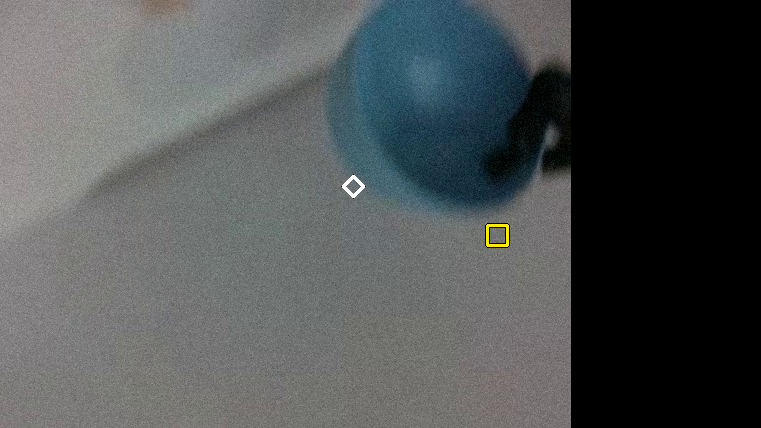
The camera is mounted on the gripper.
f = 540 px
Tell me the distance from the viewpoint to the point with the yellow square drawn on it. I'd estimate 519 millimeters.
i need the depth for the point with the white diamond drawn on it Approximately 525 millimeters.
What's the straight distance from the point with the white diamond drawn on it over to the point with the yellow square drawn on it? That's roughly 144 millimeters.
